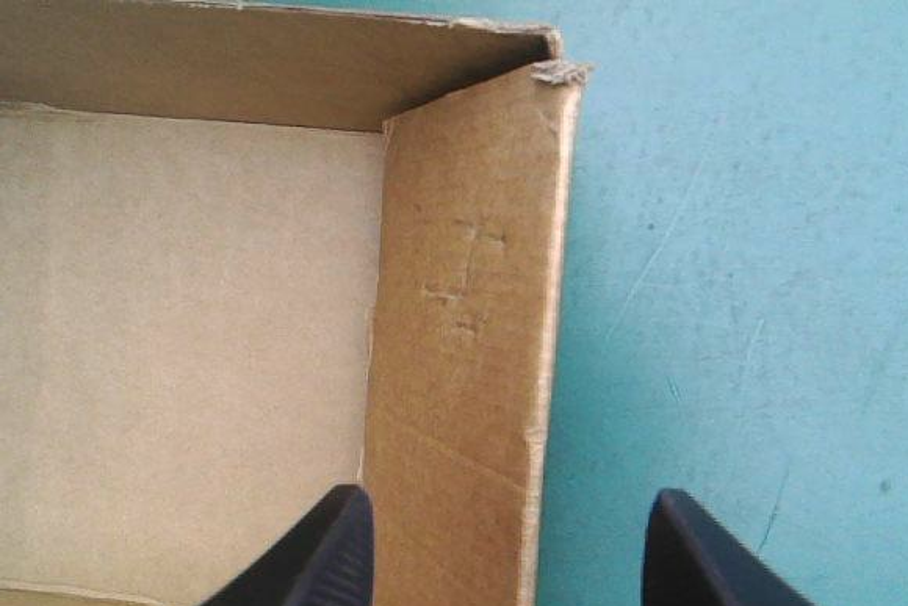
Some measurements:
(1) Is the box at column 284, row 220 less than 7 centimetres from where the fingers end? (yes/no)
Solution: No
